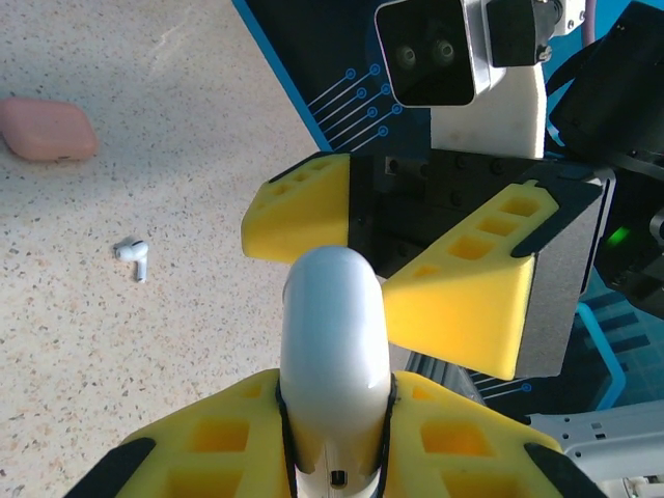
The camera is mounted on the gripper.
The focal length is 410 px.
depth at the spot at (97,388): 25 cm.
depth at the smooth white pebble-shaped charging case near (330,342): 7 cm.
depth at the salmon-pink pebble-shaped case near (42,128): 27 cm.
